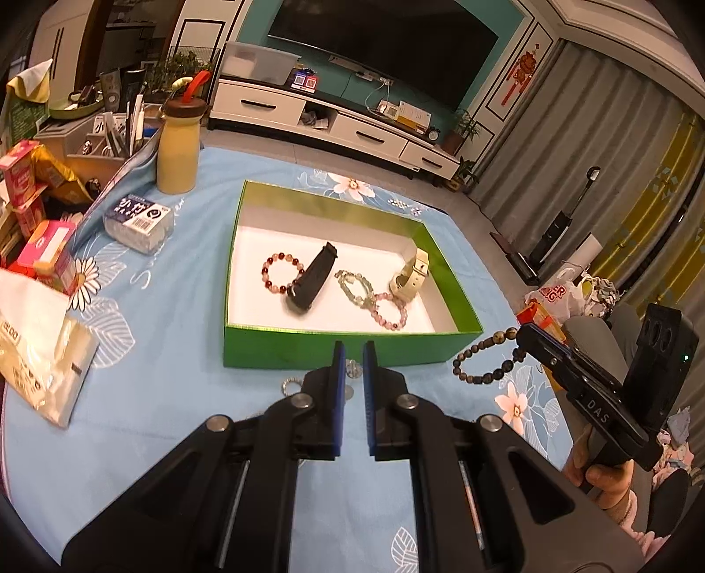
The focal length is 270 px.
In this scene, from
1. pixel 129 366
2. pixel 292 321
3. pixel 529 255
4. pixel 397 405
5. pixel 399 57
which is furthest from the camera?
pixel 529 255

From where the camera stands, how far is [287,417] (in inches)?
2.78

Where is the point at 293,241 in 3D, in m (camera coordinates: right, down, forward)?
(-0.081, -0.052, 0.364)

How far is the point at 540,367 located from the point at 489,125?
261.8cm

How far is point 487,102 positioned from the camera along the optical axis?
1939mm

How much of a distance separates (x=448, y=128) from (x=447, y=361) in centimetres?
245.1

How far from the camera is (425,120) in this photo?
6.534 ft

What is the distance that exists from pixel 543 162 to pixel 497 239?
0.896 m

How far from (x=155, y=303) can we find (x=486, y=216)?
2863 millimetres

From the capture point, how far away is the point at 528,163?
2.001 m

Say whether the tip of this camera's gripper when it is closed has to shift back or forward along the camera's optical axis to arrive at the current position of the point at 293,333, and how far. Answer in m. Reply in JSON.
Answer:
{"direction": "forward", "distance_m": 0.061}

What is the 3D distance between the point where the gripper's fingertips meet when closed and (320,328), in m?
0.163

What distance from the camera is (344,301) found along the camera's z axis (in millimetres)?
332

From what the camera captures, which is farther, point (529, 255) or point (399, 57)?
point (529, 255)

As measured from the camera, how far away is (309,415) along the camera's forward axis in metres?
0.075

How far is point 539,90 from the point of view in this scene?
172.3cm

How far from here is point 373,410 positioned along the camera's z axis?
0.078 metres

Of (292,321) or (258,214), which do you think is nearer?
(292,321)

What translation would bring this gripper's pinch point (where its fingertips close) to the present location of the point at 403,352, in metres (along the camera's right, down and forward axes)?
(0.053, 0.040, 0.135)

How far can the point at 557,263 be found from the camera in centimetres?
179.9

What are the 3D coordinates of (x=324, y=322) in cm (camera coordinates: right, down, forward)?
(-3.0, 4.8, 29.8)

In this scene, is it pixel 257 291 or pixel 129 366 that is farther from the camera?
pixel 257 291

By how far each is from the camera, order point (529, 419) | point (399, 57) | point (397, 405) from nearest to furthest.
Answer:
point (397, 405), point (529, 419), point (399, 57)

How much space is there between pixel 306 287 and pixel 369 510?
0.231m

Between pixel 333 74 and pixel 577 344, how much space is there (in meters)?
2.215

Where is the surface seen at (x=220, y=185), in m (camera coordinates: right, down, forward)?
(-0.213, -0.151, 0.382)

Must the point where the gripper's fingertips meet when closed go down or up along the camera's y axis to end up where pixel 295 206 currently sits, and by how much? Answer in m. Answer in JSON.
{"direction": "up", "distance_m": 0.130}
